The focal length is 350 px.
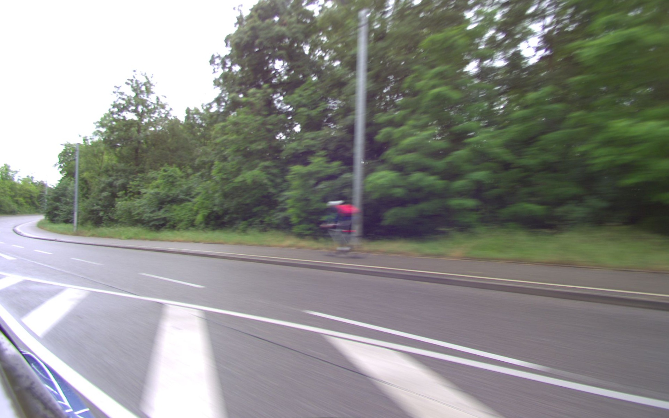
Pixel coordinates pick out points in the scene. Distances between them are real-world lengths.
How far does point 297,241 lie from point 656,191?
1150 cm

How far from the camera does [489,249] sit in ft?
31.8

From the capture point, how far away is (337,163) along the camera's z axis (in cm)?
1766

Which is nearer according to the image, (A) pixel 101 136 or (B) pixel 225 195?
(B) pixel 225 195

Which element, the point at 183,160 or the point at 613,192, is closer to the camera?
the point at 613,192

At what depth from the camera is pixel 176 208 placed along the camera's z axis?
24.2 m

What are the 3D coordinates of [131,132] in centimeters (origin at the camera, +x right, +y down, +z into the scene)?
(-2357, -867, 4144)

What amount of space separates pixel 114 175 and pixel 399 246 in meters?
35.6

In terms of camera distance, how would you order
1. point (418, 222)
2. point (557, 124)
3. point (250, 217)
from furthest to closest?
1. point (250, 217)
2. point (557, 124)
3. point (418, 222)

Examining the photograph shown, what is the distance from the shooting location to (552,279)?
662cm

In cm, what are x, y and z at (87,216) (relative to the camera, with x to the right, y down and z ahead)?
(-2524, 89, 3635)

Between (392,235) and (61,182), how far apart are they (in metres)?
74.2

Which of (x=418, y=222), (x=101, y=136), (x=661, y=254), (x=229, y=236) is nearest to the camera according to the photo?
(x=661, y=254)

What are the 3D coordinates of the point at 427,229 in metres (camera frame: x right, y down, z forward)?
(3.69, 0.77, 13.13)

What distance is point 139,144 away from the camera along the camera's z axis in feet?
122

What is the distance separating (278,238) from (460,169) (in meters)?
8.77

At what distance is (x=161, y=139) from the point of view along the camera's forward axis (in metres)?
33.6

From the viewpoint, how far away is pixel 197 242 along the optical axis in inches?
738

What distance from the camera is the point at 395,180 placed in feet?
37.7

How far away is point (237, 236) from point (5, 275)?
8.45m

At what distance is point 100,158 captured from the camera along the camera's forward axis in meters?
43.7

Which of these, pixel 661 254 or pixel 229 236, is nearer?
pixel 661 254

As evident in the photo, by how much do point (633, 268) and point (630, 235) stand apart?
230 centimetres
